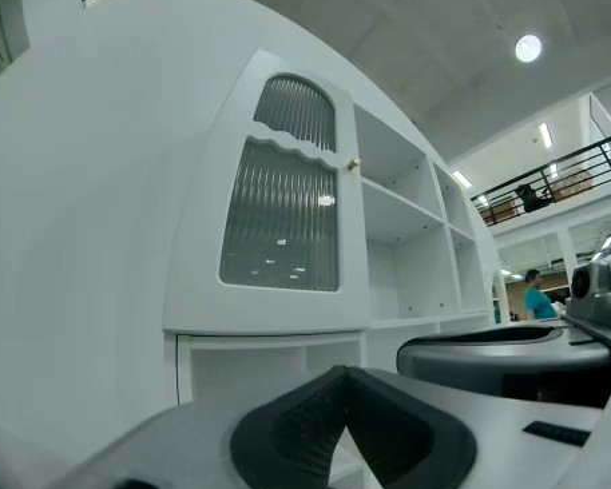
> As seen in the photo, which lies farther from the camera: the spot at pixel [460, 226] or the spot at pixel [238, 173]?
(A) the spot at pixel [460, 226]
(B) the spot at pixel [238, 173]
A
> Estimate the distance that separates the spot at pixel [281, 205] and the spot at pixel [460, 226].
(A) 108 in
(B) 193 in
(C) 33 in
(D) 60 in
C
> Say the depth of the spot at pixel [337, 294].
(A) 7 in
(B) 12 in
B
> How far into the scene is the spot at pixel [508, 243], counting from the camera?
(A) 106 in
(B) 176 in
A
